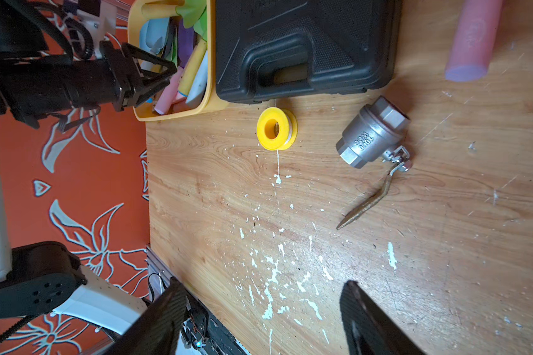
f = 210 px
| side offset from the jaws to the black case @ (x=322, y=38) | right 6cm |
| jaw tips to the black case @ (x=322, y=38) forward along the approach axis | 17cm |
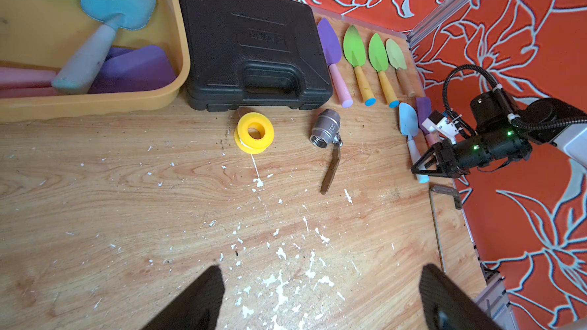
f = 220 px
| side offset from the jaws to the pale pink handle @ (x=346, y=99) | right 5cm |
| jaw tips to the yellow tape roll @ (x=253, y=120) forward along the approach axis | 27cm |
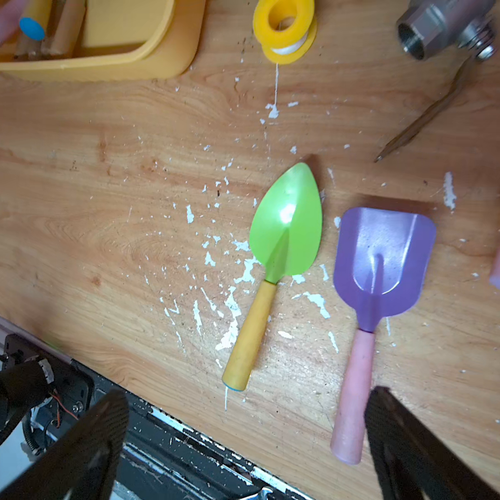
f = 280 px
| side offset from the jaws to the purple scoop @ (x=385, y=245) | right 12cm |
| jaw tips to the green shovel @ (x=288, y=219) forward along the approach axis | 20cm |
